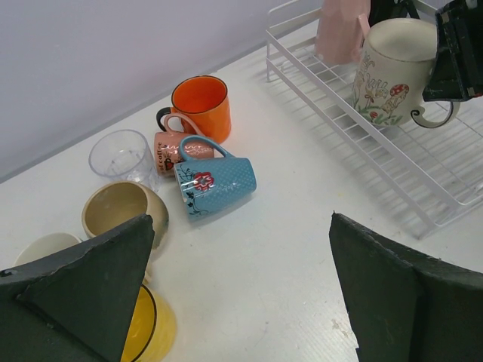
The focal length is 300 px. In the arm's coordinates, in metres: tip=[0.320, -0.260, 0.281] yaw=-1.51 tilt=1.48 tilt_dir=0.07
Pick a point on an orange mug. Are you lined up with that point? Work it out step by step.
Orange mug: at (200, 97)
Where the gripper would land if lowered straight down: (257, 318)
Gap right in the image: about -0.090 m
Gap up in the image: about 0.337 m
Image right, in the arm's axes = (cos(yaw), sin(yaw)) = (cos(-1.51), sin(-1.51)) = (0.061, -0.998)
Image up, in the arm's axes = (-sin(yaw), cos(yaw)) = (0.998, 0.061)
Move = gap right * image right + gap up * image up = -0.090 * (0.061, -0.998) + 0.337 * (0.998, 0.061) = (0.331, 0.110) m
New position = tip + move = (0.320, -0.260) + (0.331, 0.110) = (0.651, -0.150) m
Length of the move = sqrt(0.331^2 + 0.110^2) = 0.349 m
Lined up (within 0.02 m)? 0.349 >= 0.02, so no
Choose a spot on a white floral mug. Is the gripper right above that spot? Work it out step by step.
White floral mug: at (398, 59)
Where the gripper would land if lowered straight down: (257, 318)
Gap right in the image: about 0.189 m
Gap up in the image: about 0.276 m
Image right, in the arm's axes = (cos(yaw), sin(yaw)) = (cos(-1.51), sin(-1.51)) = (0.061, -0.998)
Image up, in the arm's axes = (-sin(yaw), cos(yaw)) = (0.998, 0.061)
Move = gap right * image right + gap up * image up = 0.189 * (0.061, -0.998) + 0.276 * (0.998, 0.061) = (0.287, -0.172) m
New position = tip + move = (0.320, -0.260) + (0.287, -0.172) = (0.607, -0.432) m
Length of the move = sqrt(0.287^2 + (-0.172)^2) = 0.335 m
Lined up (within 0.02 m)? 0.335 >= 0.02, so no
